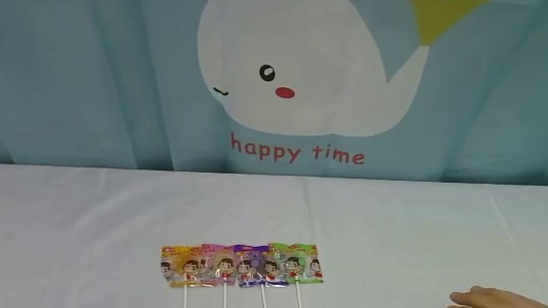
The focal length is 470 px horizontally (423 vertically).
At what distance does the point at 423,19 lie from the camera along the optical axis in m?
0.491

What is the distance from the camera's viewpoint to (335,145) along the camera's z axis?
2.062ft

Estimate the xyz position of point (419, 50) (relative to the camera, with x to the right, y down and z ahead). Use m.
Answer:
(0.155, -0.120, 0.518)

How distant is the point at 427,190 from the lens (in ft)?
2.178

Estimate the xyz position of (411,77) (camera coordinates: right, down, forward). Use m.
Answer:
(0.154, -0.094, 0.542)

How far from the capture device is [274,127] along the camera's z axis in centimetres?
61.2

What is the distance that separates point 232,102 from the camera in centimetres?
59.8

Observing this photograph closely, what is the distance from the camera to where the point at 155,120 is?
1.991 ft

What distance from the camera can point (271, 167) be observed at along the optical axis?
2.156ft

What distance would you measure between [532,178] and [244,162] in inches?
17.77

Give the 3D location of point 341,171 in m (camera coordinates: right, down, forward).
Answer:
(0.097, 0.029, 0.666)

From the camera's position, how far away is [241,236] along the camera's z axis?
22.57 inches

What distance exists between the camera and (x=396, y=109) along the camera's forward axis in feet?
1.887
